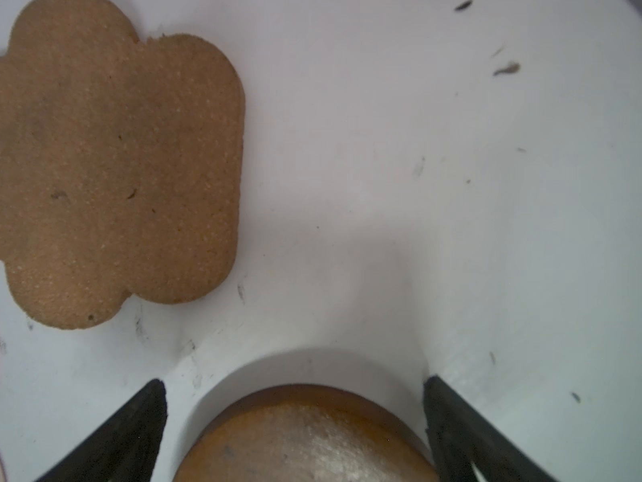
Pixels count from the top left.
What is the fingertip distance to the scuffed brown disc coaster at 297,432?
0.012 meters
